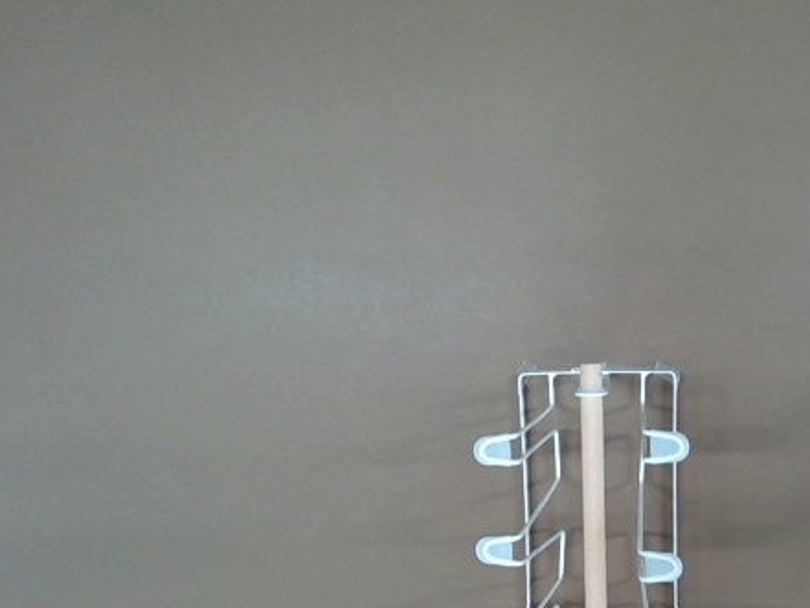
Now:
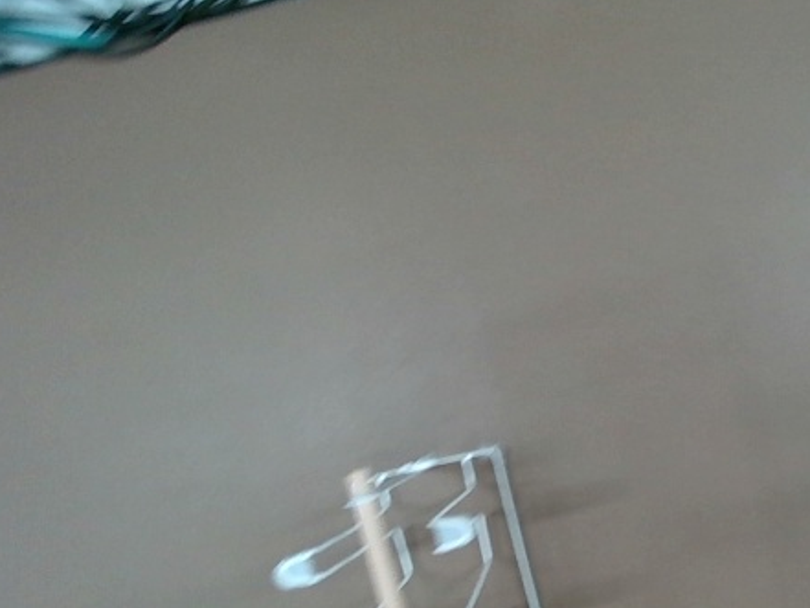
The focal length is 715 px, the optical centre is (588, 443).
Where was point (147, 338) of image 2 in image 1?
[343, 180]
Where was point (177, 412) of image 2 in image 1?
[357, 262]
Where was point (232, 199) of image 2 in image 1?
[462, 51]
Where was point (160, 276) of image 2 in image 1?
[370, 117]
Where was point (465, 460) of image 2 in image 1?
[643, 375]
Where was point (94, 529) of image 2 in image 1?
[249, 363]
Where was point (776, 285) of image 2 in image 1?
out of view
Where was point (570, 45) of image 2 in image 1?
out of view
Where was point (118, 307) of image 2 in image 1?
[319, 140]
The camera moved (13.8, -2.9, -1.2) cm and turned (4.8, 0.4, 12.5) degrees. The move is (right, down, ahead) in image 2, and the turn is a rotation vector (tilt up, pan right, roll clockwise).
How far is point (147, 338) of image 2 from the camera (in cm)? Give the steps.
Match in image 1: (343, 180)
Lens distortion: small
With the camera's turn undone = (343, 180) rotated by (-4.8, -0.4, -12.5) degrees = (300, 303)
Shift in x = 300 - 147 = 153 px
Pixels from centre = 300 - 588 = -288 px
Depth = (focal length * move right - pixels from centre * move ahead) / shift = (715 * 13.8 - (-288) * (-1.2)) / 153 = (9867 - 345.6) / 153 = 9521.4 / 153 = 62.2 cm
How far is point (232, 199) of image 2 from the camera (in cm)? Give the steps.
Match in image 1: (462, 51)
Lens distortion: small
With the camera's turn undone = (462, 51) rotated by (-4.8, -0.4, -12.5) degrees = (389, 160)
Shift in x = 389 - 232 = 157 px
Pixels from centre = 389 - 588 = -199 px
Depth = (focal length * move right - pixels from centre * move ahead) / shift = (715 * 13.8 - (-199) * (-1.2)) / 157 = (9867 - 238.8) / 157 = 9628.2 / 157 = 61.3 cm
